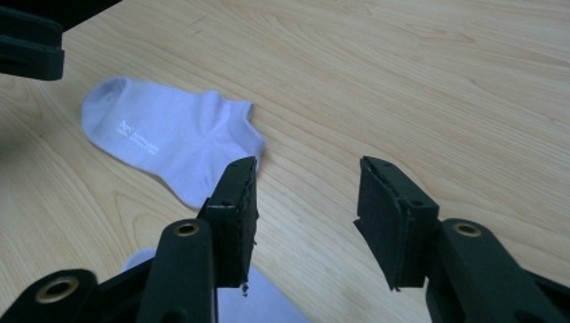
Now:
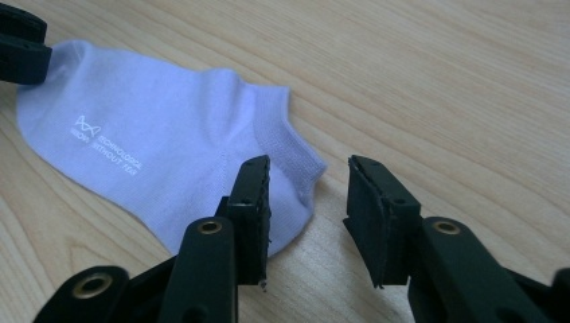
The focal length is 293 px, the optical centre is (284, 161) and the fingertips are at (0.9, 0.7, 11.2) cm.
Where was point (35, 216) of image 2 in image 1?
[93, 179]
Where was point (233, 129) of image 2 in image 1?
[215, 126]
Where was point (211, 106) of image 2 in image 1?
[203, 113]
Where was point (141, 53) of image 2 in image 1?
[160, 83]
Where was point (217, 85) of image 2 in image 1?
[206, 100]
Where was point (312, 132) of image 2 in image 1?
[265, 127]
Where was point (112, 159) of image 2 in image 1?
[141, 146]
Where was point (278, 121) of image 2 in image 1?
[242, 120]
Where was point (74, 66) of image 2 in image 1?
[118, 92]
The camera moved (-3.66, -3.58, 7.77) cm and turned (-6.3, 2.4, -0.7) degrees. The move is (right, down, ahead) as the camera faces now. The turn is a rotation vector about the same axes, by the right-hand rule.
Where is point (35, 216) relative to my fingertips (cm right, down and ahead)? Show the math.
Match in image 1: (93, 179)
Lens distortion: small
Without the rotation = (93, 179) rotated by (6.3, -2.4, 0.7) degrees = (75, 144)
Parallax in y = 144 - 216 = -72 px
Pixels from centre = 144 - 161 = -17 px
Depth = (focal length × move down - pixels from centre × move ahead) / parallax = (293 × (-3.58) - (-17) × 7.77) / (-72) = (-1048.94 - (-132.09)) / (-72) = -916.85 / (-72) = 12.7 cm
Right of the camera = (x - centre x) × depth / focal length = (35 - 284) × 12.7 / 293 = -10.8 cm
Down from the camera = (y - centre y) × depth / focal length = (216 - 161) × 12.7 / 293 = 2.4 cm
From the fingertips = (right, down, depth) - fingertips = (-10.8, 2.4, 12.7) - (0.9, 0.7, 11.2) = (-11.7, 1.7, 1.5) cm
Between the fingers? no
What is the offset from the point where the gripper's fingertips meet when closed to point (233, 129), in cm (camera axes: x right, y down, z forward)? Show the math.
Match in image 1: (215, 126)
Lens distortion: small
Without the rotation = (215, 126) rotated by (6.3, -2.4, 0.7) degrees = (201, 91)
Parallax in y = 91 - 129 = -38 px
Pixels from centre = 91 - 161 = -70 px
Depth = (focal length × move down - pixels from centre × move ahead) / parallax = (293 × (-3.58) - (-70) × 7.77) / (-38) = (-1048.94 - (-543.9)) / (-38) = -505.04 / (-38) = 13.3 cm
Right of the camera = (x - centre x) × depth / focal length = (233 - 284) × 13.3 / 293 = -2.3 cm
Down from the camera = (y - centre y) × depth / focal length = (129 - 161) × 13.3 / 293 = -1.5 cm
From the fingertips = (right, down, depth) - fingertips = (-2.3, -1.5, 13.3) - (0.9, 0.7, 11.2) = (-3.2, -2.2, 2.1) cm
Between the fingers? no
